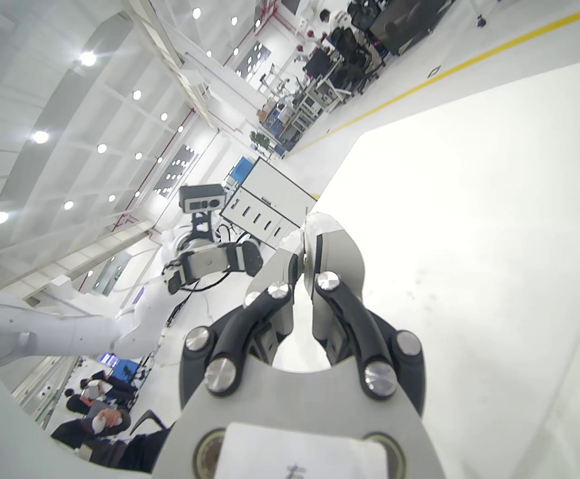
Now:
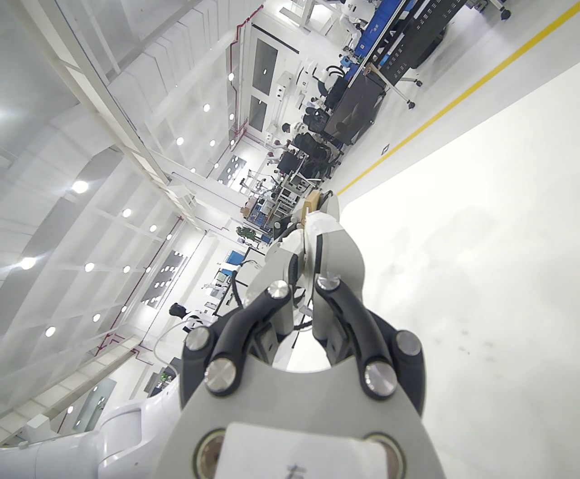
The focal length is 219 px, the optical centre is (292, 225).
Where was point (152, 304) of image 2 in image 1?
[164, 194]
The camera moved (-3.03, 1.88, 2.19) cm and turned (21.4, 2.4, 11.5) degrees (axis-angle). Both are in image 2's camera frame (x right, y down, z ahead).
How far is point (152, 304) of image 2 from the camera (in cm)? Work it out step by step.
In image 1: (164, 194)
Lens distortion: too large to triangulate
Depth ~ 659.4 cm
